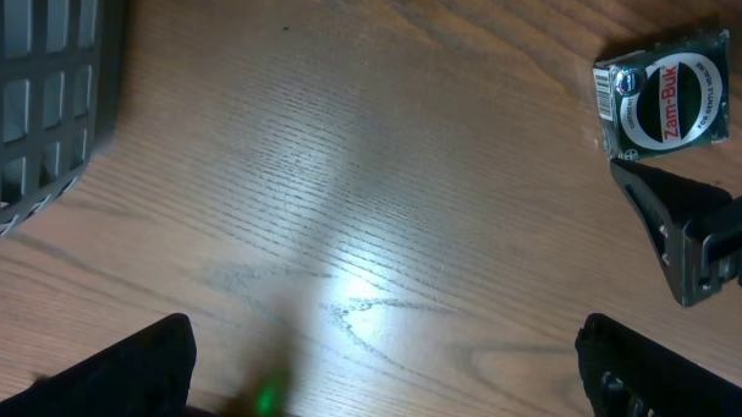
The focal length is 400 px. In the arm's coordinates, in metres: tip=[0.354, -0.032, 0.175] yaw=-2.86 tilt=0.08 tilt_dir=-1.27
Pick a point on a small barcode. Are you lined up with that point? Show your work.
Small barcode: pixel (600, 73)
Going straight down, the gripper lands at: (381, 147)
Error right in the image ≈ 0.131 m
Error up in the image ≈ 0.051 m
Image right, in the arm's axes = (cos(yaw), sin(yaw)) = (cos(-2.86), sin(-2.86)) = (-0.961, -0.278)
Image up, in the arm's axes = (-sin(yaw), cos(yaw)) = (0.278, -0.961)
Move = error right × image right + error up × image up = 0.131 × (-0.961, -0.278) + 0.051 × (0.278, -0.961) = (-0.112, -0.085) m
New position = tip + move = (0.354, -0.032) + (-0.112, -0.085) = (0.242, -0.117) m
Distance to move = √((-0.112)² + (-0.085)²) = 0.141 m
Lined up (within 0.02 m)? 0.141 ≥ 0.02, so no
